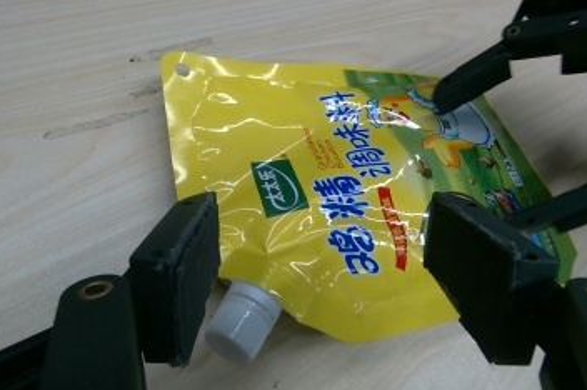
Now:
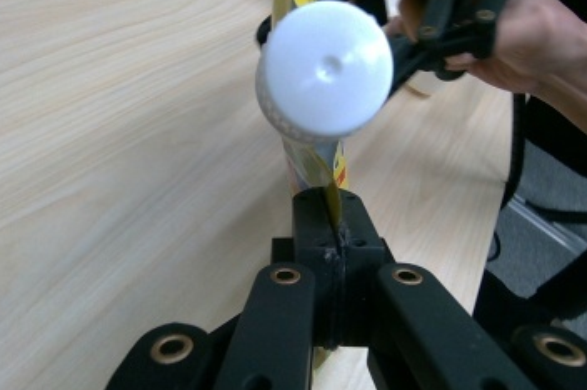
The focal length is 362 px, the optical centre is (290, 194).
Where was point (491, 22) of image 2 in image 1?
moved
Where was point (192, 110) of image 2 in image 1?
[447, 12]
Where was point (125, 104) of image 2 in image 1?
out of view
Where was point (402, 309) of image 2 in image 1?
on the gripper
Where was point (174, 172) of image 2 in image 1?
[429, 54]
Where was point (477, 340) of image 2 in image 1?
on the gripper
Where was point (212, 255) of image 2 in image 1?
hidden
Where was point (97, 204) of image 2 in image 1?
[369, 57]
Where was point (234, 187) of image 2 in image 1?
hidden
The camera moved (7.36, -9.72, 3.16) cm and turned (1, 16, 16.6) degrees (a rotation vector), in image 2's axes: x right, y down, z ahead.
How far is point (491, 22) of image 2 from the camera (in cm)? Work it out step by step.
Match in image 1: it moved, so can't triangulate
Depth ≈ 15.2 cm
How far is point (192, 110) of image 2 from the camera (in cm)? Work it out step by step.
Match in image 1: (447, 12)
Lens distortion: small
Corrected for the turn = (447, 12) rotated by (-1, -16, -16.6) degrees = (286, 9)
Disparity in y = 9 - 110 = -101 px
Pixels from centre = 9 - 194 = -185 px
Depth = (focal length · move down - pixels from centre · move ahead) / disparity = (362 · (-9.72) - (-185) · 3.16) / (-101) = (-3518.64 - (-584.6)) / (-101) = -2934.04 / (-101) = 29.0 cm
